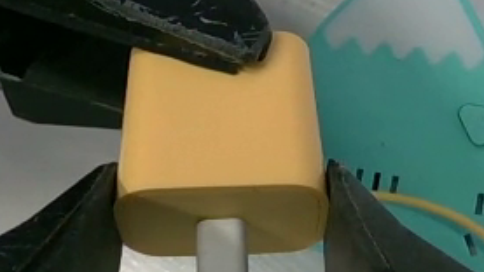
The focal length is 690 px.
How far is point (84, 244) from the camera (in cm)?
11.1
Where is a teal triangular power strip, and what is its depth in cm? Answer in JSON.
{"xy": [420, 110], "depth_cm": 24.0}
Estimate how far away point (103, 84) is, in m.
0.179
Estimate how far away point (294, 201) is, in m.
0.134
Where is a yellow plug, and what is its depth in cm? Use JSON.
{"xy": [219, 145], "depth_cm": 13.5}
